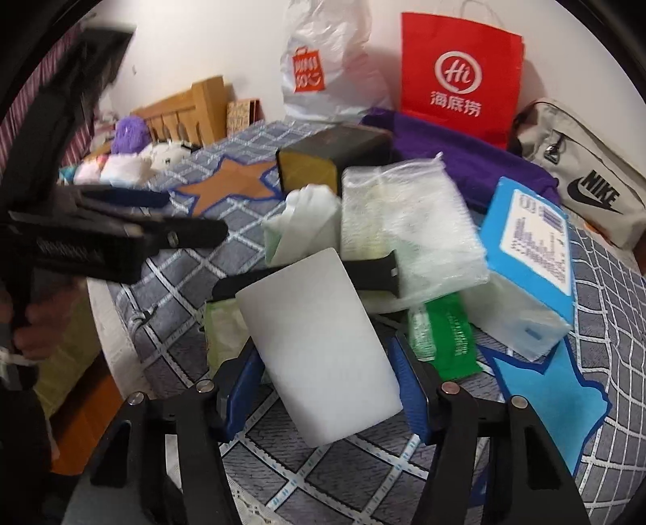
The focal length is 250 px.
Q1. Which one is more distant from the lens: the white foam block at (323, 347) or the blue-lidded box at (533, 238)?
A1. the blue-lidded box

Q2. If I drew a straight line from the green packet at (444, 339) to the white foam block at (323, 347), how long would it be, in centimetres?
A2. 7.2 cm

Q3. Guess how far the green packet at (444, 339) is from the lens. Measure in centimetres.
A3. 12.5 cm

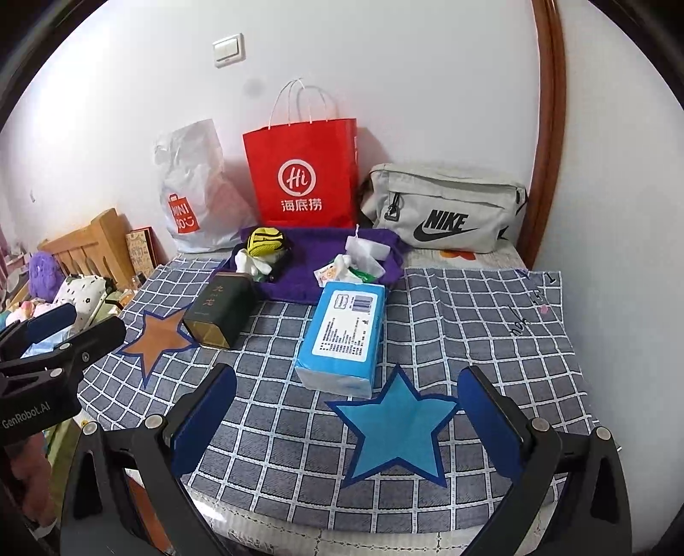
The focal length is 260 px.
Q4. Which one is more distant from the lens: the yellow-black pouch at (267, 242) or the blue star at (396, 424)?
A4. the yellow-black pouch

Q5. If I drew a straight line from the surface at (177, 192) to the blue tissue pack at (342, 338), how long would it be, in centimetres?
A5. 49.0 cm

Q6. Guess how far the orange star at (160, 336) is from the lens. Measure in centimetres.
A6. 39.6 cm

